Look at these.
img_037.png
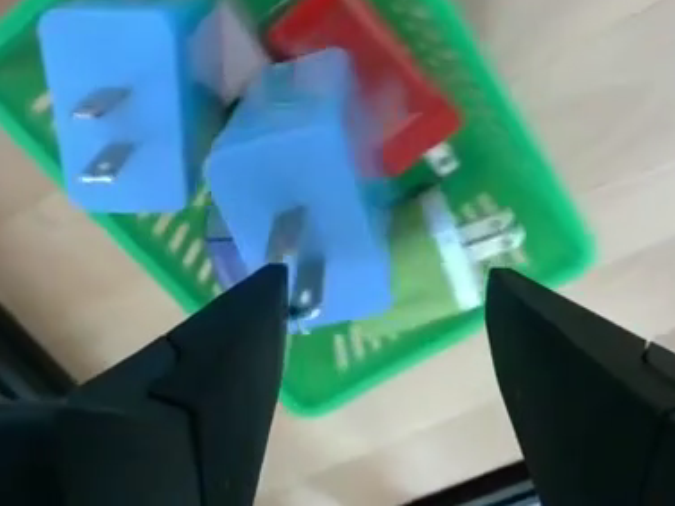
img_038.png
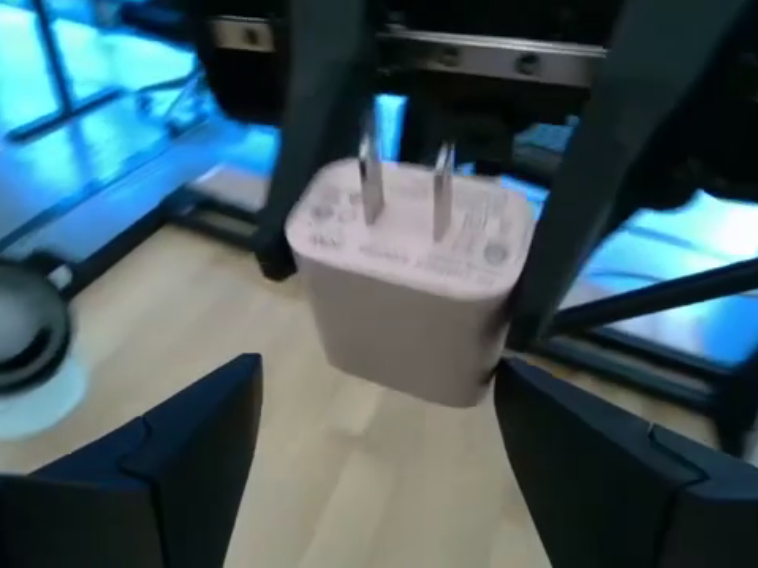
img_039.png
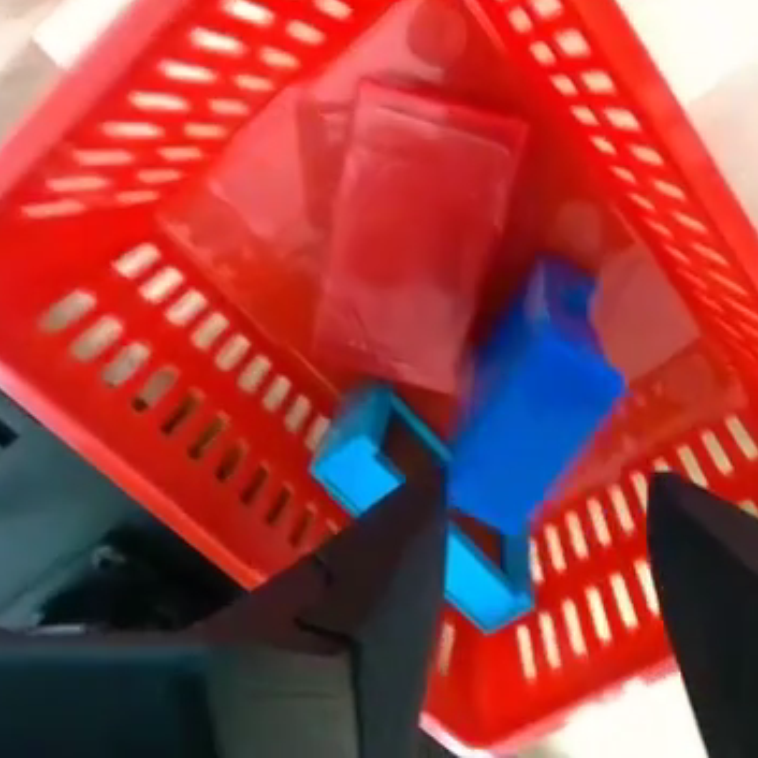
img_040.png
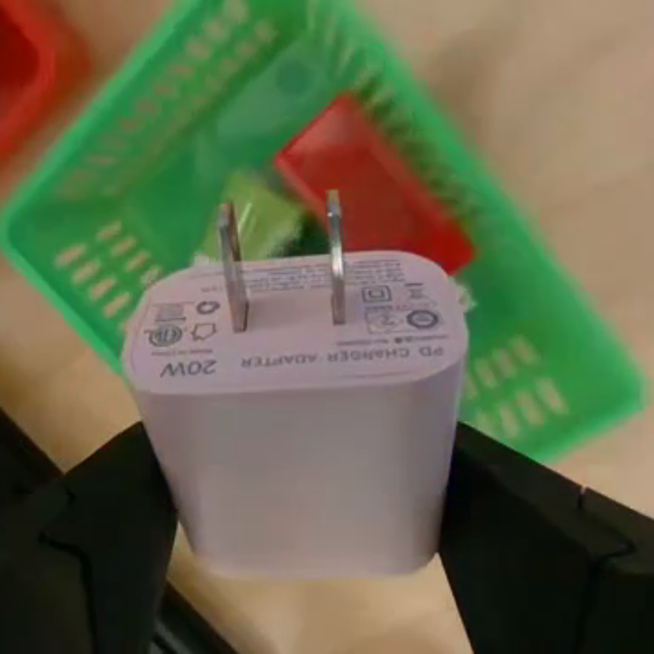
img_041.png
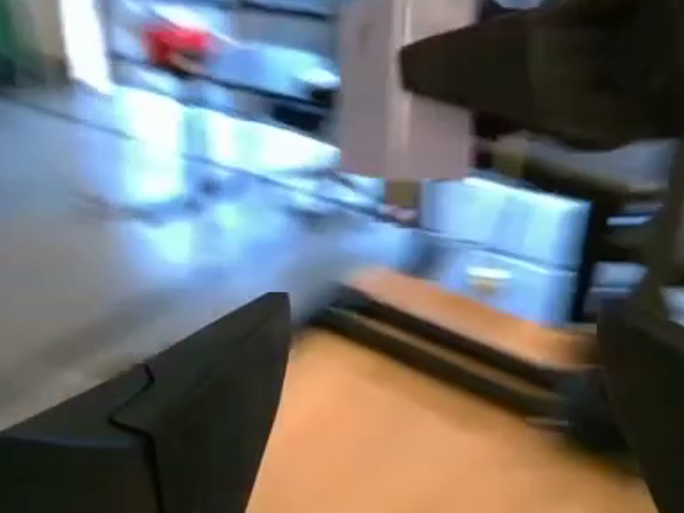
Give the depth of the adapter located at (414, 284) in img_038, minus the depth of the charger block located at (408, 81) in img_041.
-7.9 cm.
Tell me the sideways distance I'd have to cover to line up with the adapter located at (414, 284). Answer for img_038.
Right by 0.4 cm.
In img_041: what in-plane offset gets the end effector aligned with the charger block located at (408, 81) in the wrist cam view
Left by 0.4 cm, up by 3.6 cm.
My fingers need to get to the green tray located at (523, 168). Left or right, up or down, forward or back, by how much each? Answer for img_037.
Right by 4.5 cm, up by 0.4 cm, forward by 6.4 cm.
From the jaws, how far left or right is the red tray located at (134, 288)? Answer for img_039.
Left by 8.4 cm.
